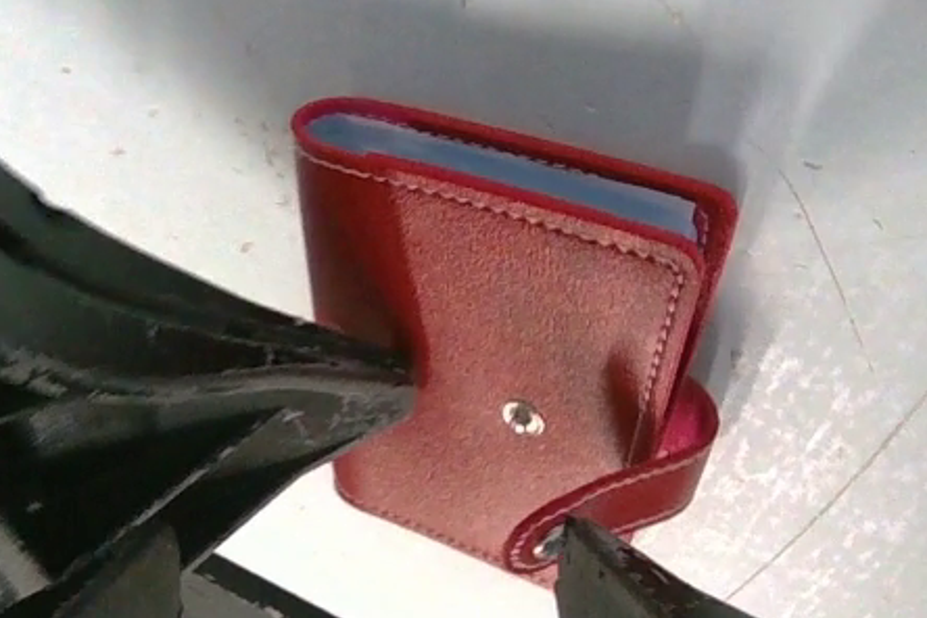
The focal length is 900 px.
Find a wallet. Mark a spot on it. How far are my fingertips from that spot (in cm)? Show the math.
Where the fingertips would meet: pixel (367, 533), depth: about 14.9 cm
Wallet: pixel (514, 253), depth: about 15.2 cm
Forward = object depth - fingertip depth = 15.2 - 14.9 = 0.3 cm
Right of the fingertips: about 2.5 cm
Down from the fingertips: about -4.7 cm
Total distance = sqrt(forward^2 + right^2 + down^2) = sqrt(0.3^2 + 2.5^2 + (-4.7)^2) = 5.3 cm
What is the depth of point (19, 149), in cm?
21.9
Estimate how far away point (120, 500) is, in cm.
15.2
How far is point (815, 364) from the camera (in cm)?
15.7
